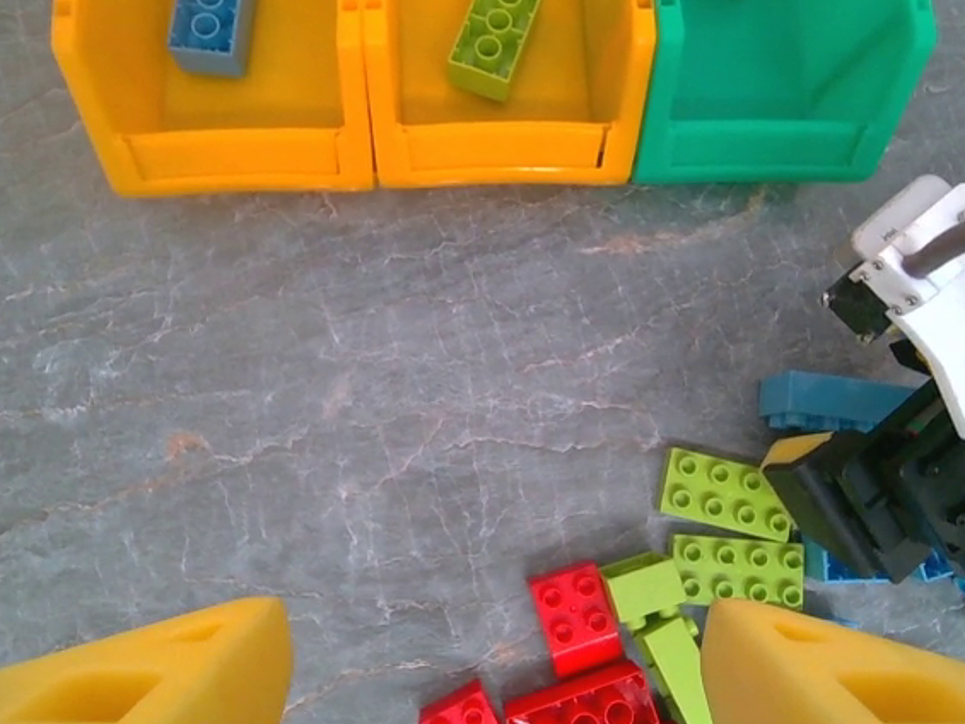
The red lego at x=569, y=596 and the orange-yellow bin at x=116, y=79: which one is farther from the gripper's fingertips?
orange-yellow bin
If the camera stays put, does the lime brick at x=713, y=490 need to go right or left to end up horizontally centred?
left
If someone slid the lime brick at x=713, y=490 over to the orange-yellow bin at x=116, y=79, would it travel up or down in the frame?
up
